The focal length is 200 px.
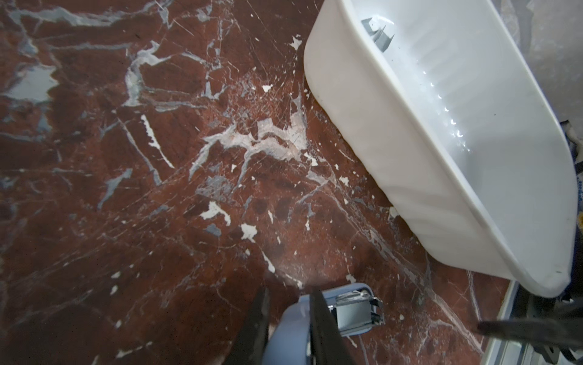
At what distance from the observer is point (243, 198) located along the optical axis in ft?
0.42

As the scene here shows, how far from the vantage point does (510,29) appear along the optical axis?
385 mm

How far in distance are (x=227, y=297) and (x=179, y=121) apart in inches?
3.88

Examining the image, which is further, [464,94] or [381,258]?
[464,94]

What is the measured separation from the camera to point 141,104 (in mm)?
114

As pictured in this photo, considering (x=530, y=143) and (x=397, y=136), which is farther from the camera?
(x=530, y=143)

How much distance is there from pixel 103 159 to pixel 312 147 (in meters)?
0.12

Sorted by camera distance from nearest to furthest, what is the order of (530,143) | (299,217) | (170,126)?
1. (170,126)
2. (299,217)
3. (530,143)

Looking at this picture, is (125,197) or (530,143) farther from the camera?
(530,143)

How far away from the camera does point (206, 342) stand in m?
0.11

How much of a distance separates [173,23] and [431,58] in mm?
232

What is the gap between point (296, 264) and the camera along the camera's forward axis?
0.439 ft

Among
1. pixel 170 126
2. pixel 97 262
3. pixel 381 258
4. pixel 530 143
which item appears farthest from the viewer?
pixel 530 143

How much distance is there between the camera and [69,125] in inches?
3.97

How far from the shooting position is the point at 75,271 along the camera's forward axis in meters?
0.09

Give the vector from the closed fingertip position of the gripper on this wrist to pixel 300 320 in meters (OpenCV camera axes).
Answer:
(0.004, -0.006, -0.023)

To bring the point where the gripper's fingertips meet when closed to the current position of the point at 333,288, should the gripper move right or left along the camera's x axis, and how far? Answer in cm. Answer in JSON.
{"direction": "right", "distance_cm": 3.1}

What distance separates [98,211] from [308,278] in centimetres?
12.0

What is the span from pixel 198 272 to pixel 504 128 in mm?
291

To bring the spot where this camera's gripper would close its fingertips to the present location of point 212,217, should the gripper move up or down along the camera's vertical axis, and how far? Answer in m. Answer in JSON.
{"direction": "up", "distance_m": 0.031}

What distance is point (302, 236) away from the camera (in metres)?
0.14

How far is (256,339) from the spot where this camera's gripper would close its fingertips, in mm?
33

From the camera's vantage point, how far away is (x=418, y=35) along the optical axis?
20.2 centimetres

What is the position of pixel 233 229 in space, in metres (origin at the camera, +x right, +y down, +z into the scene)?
(-0.034, 0.027, 0.122)

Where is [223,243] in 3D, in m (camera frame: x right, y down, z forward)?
(-0.039, 0.033, 0.119)

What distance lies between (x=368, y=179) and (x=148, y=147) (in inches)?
6.11

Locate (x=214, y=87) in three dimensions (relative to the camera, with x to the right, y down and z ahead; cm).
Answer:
(-4.9, -5.7, 13.3)
